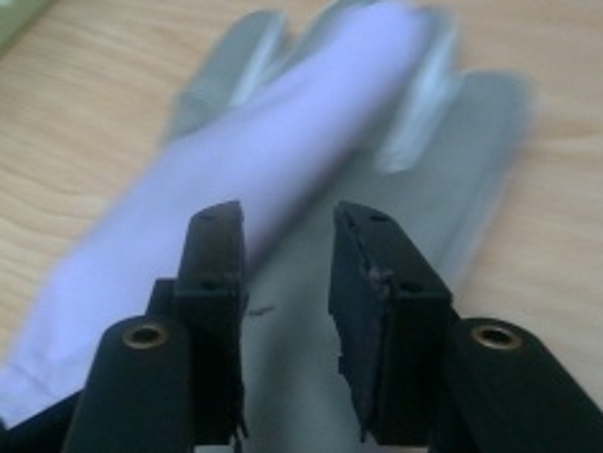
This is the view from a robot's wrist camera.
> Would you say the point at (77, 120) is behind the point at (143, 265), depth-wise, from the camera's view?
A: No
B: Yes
B
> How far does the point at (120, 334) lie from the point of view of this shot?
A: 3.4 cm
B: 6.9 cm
B
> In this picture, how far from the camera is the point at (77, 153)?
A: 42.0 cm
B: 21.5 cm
B
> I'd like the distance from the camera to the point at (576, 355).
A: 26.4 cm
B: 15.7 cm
B
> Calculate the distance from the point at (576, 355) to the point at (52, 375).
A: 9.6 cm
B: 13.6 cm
B
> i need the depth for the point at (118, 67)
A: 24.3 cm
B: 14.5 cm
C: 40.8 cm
A
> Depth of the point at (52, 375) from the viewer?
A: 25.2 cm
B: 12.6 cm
B
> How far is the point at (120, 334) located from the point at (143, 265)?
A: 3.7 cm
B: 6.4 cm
B
